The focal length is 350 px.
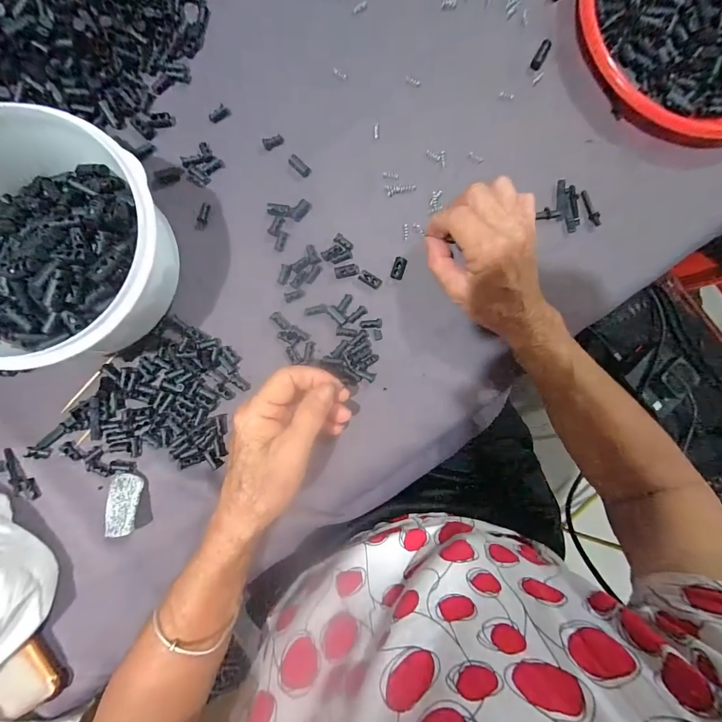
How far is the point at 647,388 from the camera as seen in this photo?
44.7 cm

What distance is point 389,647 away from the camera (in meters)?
0.22

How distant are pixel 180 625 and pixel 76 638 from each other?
121mm

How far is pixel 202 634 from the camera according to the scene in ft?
0.79

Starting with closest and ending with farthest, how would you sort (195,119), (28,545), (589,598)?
(589,598)
(28,545)
(195,119)

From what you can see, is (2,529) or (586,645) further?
(2,529)

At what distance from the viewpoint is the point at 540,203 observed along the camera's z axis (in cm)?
32.1

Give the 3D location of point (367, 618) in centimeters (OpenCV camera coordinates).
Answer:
(0.5, 19.4, 26.5)

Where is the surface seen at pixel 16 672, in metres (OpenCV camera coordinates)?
(-0.254, 0.229, 0.259)

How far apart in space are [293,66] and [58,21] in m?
0.17

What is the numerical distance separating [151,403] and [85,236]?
0.421ft

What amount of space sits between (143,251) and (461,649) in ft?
1.01

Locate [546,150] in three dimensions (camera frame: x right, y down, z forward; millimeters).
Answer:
(169, -192, 320)

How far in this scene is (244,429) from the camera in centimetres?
23.1

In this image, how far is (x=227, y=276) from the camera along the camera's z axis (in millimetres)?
297

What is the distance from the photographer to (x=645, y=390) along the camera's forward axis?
0.45m

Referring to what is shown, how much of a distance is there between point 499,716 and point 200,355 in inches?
11.33

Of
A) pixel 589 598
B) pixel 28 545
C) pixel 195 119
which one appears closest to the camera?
pixel 589 598

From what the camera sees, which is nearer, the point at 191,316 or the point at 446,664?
the point at 446,664

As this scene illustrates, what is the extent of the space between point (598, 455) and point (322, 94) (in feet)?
1.26

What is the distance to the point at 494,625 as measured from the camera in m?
0.22

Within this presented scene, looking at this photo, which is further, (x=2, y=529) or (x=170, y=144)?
(x=170, y=144)

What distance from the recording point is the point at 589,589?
0.779ft
